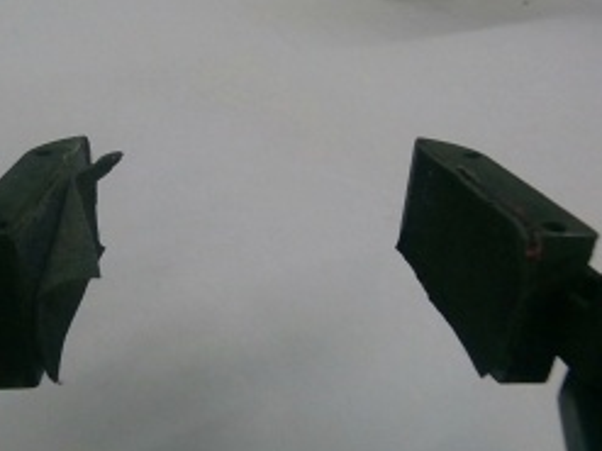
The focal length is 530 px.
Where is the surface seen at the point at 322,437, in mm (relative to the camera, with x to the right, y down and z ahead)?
(5, 55, 140)

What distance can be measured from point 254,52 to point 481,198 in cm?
19.7

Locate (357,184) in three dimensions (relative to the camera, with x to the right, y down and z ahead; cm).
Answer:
(2.1, -1.6, 21.1)

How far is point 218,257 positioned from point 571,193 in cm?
15.5

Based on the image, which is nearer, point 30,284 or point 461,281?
point 30,284

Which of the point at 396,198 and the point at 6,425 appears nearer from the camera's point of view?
the point at 6,425

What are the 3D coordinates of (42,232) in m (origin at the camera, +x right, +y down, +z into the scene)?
(-0.041, 0.001, 0.079)

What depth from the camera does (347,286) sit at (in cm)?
17.5

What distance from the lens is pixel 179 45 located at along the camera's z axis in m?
0.252

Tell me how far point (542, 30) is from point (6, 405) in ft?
1.170

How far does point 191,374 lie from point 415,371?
0.065m

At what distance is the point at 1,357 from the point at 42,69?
0.588 ft

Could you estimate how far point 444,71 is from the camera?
0.286 metres

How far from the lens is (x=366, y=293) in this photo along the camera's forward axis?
0.176 m

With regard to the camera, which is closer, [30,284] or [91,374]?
[30,284]

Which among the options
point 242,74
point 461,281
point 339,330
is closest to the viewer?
point 461,281

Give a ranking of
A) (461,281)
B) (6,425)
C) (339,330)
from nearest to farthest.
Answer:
(461,281) → (6,425) → (339,330)

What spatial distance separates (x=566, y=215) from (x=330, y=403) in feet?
0.279

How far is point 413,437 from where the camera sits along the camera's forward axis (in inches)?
5.76

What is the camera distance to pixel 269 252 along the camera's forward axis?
177 mm

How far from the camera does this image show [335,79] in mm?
259

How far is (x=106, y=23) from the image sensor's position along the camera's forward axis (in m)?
0.252

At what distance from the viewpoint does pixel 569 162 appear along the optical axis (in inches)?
10.00
